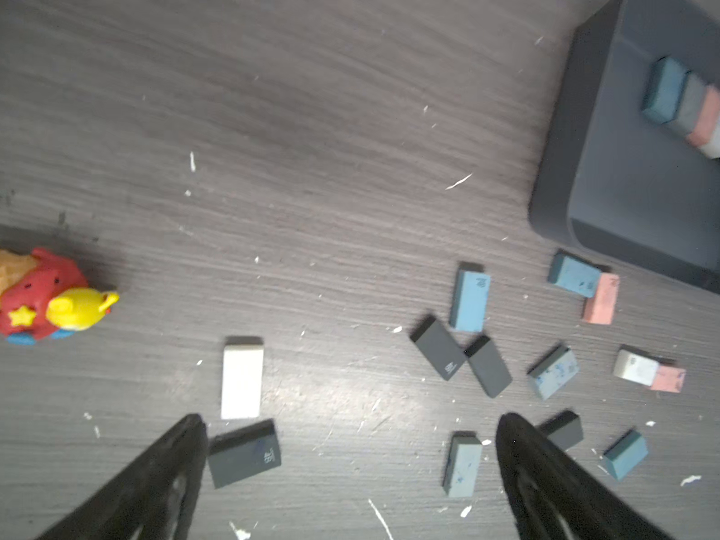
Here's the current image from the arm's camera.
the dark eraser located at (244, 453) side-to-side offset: Left: 7 centimetres
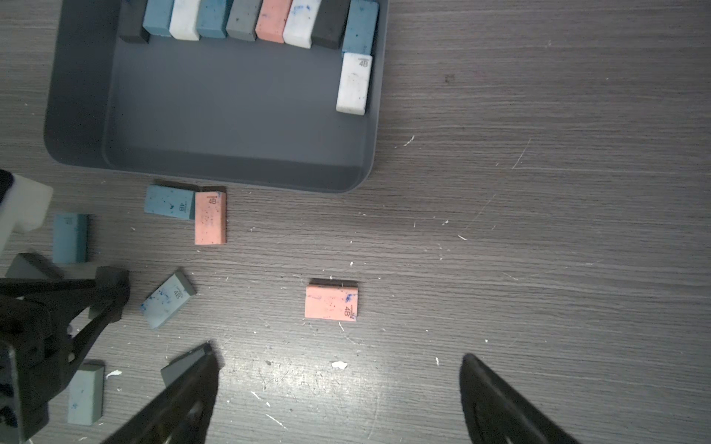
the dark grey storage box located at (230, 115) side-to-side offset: Left: 11 centimetres
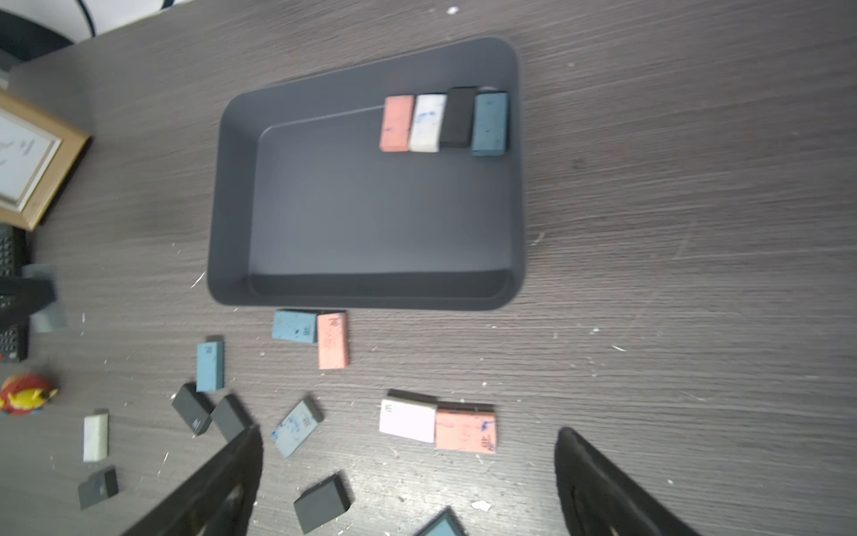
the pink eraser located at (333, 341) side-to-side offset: Left: 7 centimetres
